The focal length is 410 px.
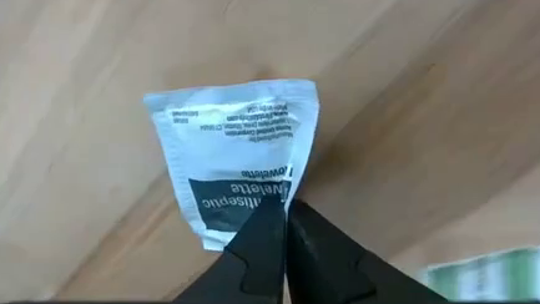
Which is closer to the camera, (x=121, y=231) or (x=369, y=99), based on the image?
(x=369, y=99)

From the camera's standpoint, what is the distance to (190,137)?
4.16 inches

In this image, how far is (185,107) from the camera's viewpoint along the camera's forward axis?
4.04 inches

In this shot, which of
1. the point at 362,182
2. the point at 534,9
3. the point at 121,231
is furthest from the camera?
the point at 121,231

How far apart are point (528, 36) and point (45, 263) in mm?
167

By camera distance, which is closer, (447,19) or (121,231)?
(447,19)

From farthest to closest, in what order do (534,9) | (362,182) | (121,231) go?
(121,231) > (362,182) > (534,9)

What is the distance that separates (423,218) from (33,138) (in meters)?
0.120

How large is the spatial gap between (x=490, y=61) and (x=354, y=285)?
0.063 metres

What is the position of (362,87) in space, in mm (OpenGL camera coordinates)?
(23, 16, -101)

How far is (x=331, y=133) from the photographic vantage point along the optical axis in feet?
0.351

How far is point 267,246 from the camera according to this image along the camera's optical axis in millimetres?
76

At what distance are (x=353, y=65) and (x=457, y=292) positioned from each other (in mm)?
74

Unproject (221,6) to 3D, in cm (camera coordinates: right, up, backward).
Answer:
(-1.2, 3.6, -9.8)

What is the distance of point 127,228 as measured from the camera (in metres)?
0.133

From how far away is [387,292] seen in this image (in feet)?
0.202

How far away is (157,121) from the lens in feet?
0.349

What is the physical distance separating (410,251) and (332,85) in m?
0.054

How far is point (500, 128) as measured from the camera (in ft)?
0.326

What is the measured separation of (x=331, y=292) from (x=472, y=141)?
0.059 metres

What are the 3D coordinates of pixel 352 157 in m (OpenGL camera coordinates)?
(0.022, -0.001, -0.109)

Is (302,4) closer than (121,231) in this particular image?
Yes

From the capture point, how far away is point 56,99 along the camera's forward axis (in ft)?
0.383
